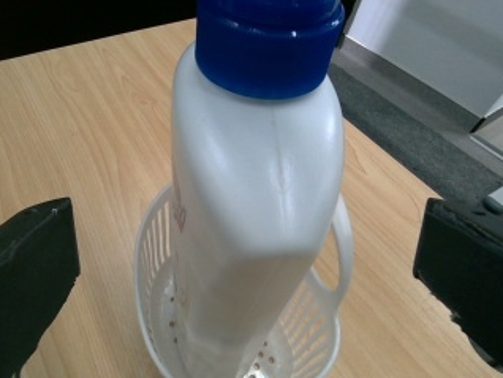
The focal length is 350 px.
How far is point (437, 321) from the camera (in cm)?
26.4
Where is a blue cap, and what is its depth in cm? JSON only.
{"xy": [268, 38], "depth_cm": 7.6}
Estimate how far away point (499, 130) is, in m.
1.314
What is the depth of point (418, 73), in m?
1.387
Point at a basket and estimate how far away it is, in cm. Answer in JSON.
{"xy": [299, 348], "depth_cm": 20.8}
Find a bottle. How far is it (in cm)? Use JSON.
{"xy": [258, 125], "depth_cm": 8.6}
